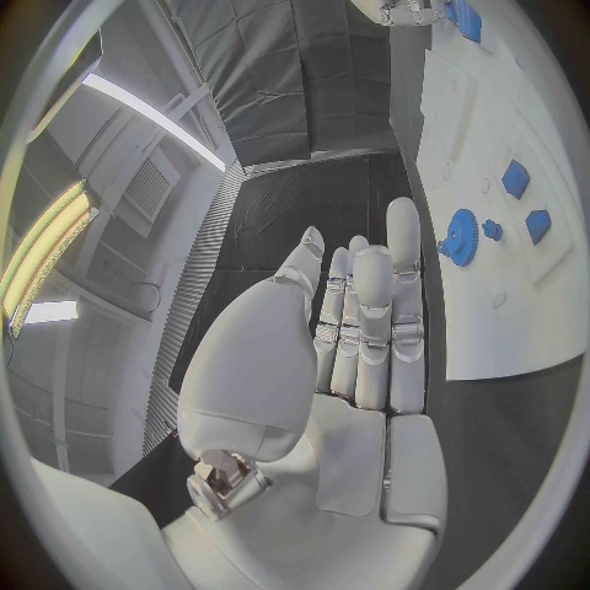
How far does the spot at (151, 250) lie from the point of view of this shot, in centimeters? 170.4cm
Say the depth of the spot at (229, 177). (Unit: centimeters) 155.1cm
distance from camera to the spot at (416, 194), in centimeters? 30.9cm
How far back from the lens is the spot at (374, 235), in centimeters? 76.7cm
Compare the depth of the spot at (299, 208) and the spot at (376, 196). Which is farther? the spot at (299, 208)
